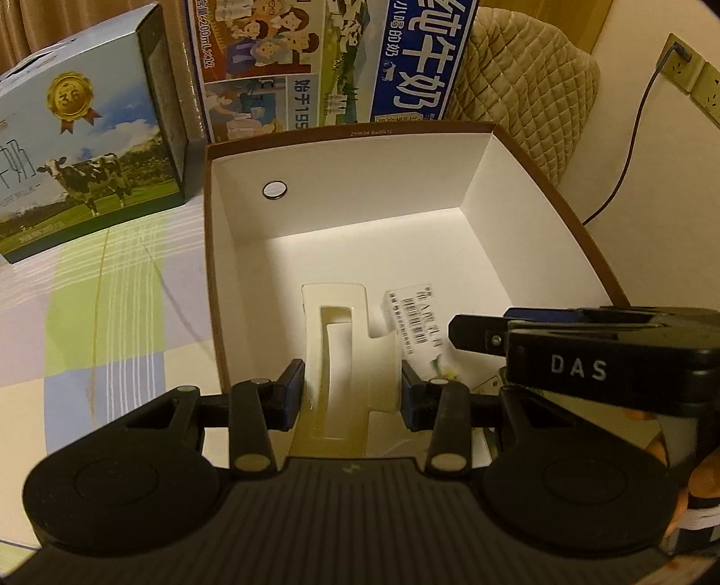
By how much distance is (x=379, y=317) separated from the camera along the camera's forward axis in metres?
0.280

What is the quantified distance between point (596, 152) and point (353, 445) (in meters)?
0.731

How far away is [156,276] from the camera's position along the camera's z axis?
27.9 cm

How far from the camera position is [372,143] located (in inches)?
9.61

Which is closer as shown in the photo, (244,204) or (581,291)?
(581,291)

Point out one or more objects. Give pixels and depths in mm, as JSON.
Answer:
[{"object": "open box", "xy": [540, 179], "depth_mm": 233}, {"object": "checked tablecloth", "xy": [112, 315], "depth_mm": 254}, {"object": "milk cartons", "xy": [81, 148], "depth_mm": 210}]

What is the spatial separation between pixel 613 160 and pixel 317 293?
0.688 m

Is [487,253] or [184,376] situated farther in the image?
[487,253]

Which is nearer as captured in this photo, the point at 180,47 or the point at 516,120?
the point at 180,47

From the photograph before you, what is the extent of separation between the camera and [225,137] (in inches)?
13.23

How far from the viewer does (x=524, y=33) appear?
0.336 m

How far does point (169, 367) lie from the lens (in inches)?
9.46

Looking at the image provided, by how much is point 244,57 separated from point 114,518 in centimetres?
34.6

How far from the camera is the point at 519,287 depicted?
11.24 inches

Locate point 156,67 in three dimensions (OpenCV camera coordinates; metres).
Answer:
(-0.174, -0.195, 0.214)

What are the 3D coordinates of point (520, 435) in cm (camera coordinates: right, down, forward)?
(3.9, 3.5, 6.6)

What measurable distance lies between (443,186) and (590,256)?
16.1cm

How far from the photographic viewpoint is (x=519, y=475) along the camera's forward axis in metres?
0.052
